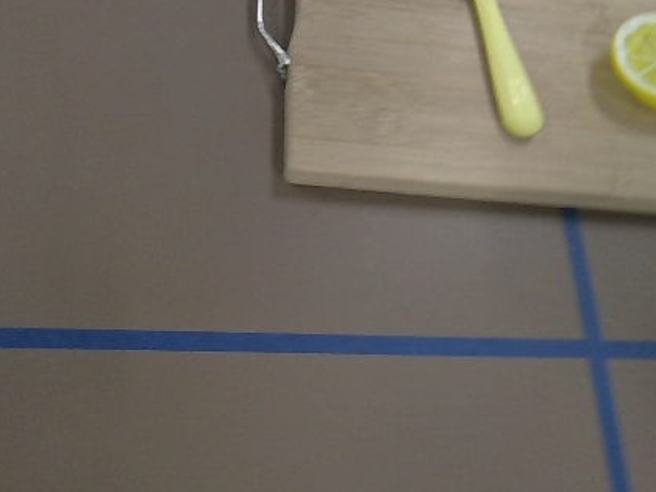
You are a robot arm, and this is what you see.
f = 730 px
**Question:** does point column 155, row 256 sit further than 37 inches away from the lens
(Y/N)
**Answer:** N.

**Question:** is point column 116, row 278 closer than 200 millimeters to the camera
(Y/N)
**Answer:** N.

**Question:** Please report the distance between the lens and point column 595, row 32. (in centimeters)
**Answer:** ~43.2 centimeters.

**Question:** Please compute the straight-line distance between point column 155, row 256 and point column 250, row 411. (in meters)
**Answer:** ~0.097 meters.

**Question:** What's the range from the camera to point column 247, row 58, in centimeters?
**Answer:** ~43.0 centimeters.

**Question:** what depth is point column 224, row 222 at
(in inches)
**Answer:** ~15.7 inches.

